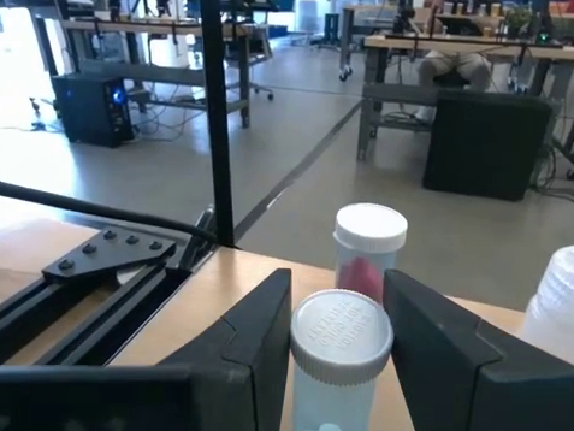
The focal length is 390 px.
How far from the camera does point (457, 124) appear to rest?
2186mm

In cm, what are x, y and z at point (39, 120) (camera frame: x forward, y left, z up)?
(350.4, 217.8, 83.2)

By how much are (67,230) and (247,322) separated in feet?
1.083

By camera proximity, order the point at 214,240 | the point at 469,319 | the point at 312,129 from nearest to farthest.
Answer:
the point at 469,319
the point at 214,240
the point at 312,129

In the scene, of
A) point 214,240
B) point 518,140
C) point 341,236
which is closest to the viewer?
point 341,236

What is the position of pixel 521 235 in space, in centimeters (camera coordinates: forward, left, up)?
(193.4, -120.2, -10.1)

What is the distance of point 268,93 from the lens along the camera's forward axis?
444.8 cm

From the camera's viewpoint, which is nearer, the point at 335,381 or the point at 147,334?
the point at 335,381

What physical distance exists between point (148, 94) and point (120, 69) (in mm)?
333

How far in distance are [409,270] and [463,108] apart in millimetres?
1053

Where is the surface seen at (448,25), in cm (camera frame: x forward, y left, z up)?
(260.8, -110.2, 129.4)

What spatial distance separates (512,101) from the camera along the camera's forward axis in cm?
208.9

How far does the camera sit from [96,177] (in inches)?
99.52

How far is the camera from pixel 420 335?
0.256ft

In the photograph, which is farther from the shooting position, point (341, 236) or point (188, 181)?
point (188, 181)

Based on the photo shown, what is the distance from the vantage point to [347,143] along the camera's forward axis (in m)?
3.129

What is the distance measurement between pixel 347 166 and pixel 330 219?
0.763 meters

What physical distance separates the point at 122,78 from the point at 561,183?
3269mm

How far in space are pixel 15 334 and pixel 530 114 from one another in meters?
2.404

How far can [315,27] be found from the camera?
5895 mm

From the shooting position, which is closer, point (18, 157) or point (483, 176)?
point (483, 176)

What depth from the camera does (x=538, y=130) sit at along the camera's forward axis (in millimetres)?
2051

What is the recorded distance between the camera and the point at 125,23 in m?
2.869
